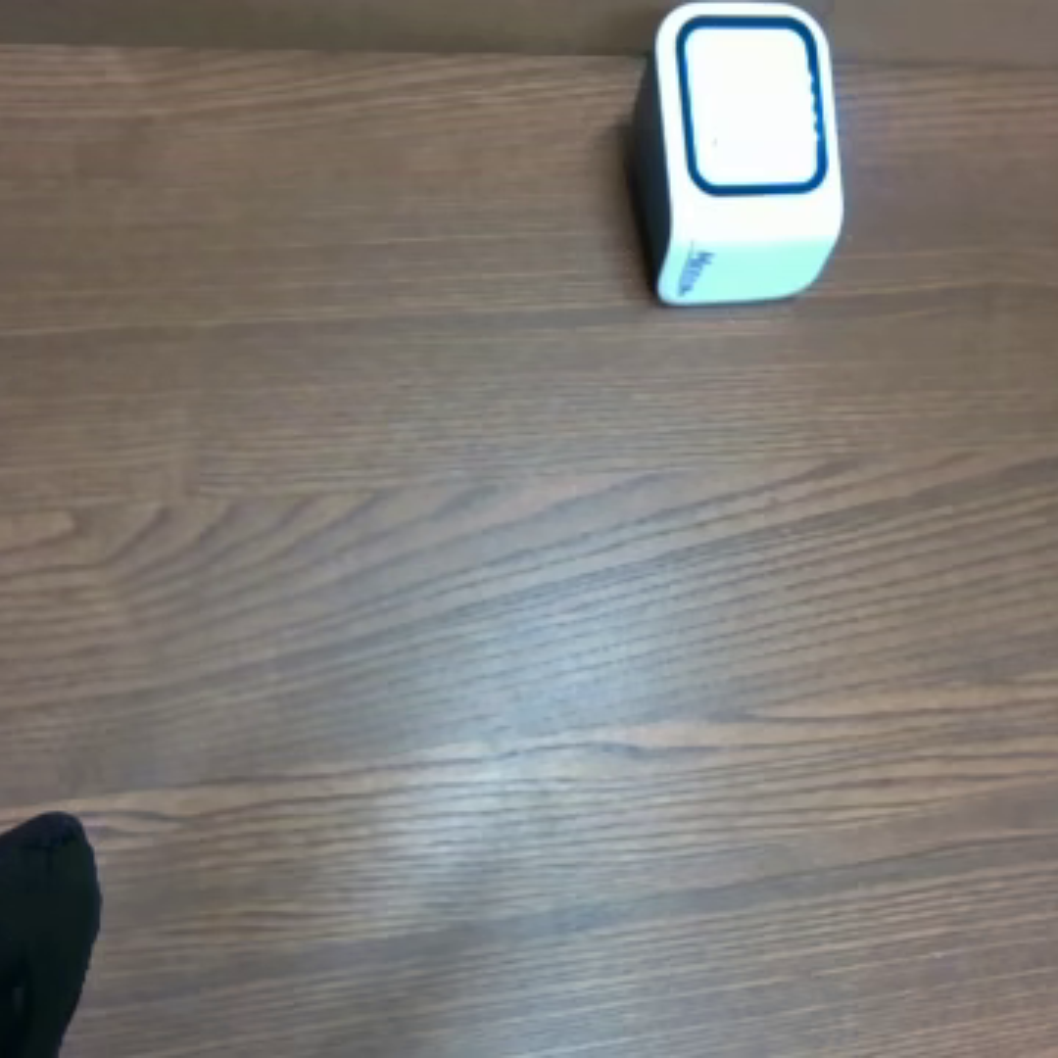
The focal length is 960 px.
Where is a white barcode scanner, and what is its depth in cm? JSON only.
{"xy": [736, 107], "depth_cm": 45.0}
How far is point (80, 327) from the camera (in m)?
0.441
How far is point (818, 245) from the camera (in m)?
0.469
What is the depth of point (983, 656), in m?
0.474
